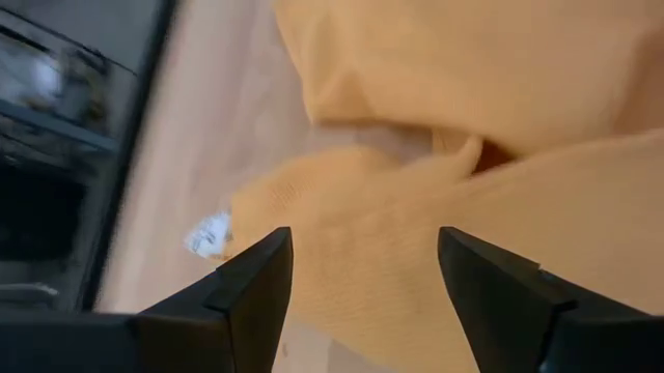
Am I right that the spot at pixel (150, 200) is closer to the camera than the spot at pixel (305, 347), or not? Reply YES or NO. NO
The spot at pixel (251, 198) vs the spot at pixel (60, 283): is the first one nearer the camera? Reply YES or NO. YES
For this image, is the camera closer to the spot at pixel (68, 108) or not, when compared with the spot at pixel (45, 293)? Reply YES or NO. NO
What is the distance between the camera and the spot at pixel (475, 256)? 3.3 in
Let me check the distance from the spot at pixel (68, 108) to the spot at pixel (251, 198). 108.9 in
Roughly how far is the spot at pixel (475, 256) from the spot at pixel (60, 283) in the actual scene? 98.4 in
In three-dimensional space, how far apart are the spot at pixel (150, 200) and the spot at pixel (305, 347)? 10.3 in
